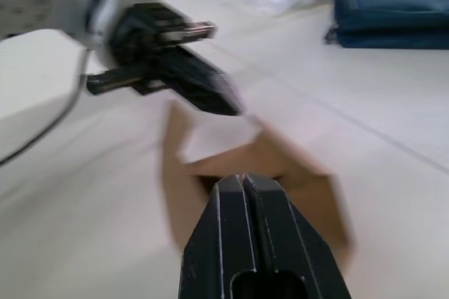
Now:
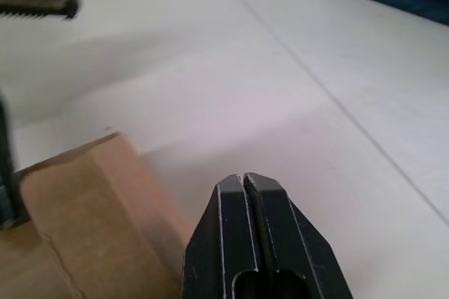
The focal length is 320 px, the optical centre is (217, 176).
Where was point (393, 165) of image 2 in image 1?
[418, 159]
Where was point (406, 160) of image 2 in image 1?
[427, 154]
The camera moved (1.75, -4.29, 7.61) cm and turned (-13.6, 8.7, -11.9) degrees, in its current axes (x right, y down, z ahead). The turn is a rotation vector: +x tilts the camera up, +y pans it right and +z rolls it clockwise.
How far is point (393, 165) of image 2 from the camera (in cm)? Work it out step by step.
Match in image 1: (418, 159)
Lens distortion: small
Corrected for the turn = (418, 159) rotated by (13.6, -8.7, 11.9) degrees = (367, 121)
Disparity in y = 121 - 165 = -44 px
Pixels from centre = 121 - 176 = -55 px
Depth = (focal length * move down - pixels from centre * move ahead) / disparity = (320 * (-4.29) - (-55) * 7.61) / (-44) = (-1372.8 - (-418.55)) / (-44) = -954.25 / (-44) = 21.7 cm
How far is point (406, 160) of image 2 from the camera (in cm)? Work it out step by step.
Match in image 1: (427, 154)
Lens distortion: small
Corrected for the turn = (427, 154) rotated by (13.6, -8.7, 11.9) degrees = (376, 118)
Disparity in y = 118 - 160 = -42 px
Pixels from centre = 118 - 176 = -58 px
Depth = (focal length * move down - pixels from centre * move ahead) / disparity = (320 * (-4.29) - (-58) * 7.61) / (-42) = (-1372.8 - (-441.38)) / (-42) = -931.42 / (-42) = 22.2 cm
